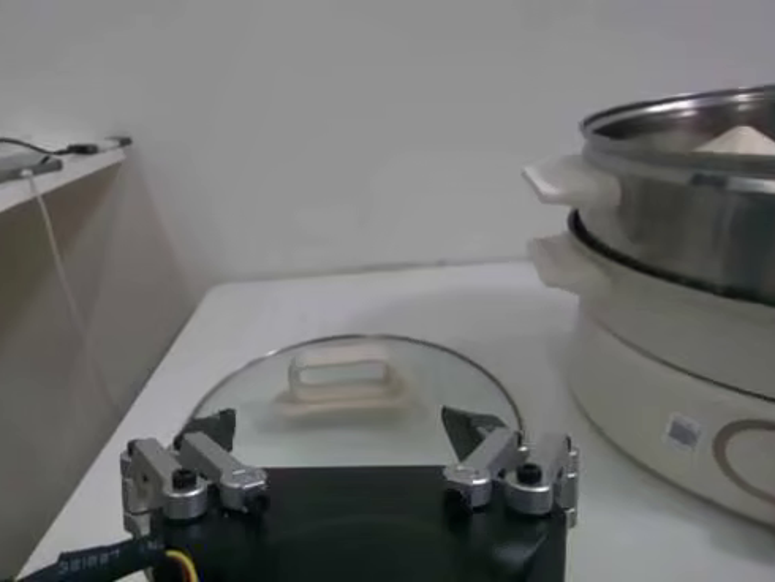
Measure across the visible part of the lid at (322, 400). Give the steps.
True size ≈ 27.6 cm
Endpoints: (204, 400), (511, 400)
Size in pixels = 511 − 204 = 307 px
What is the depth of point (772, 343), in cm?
26.1
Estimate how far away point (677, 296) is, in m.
0.288
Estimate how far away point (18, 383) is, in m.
0.900
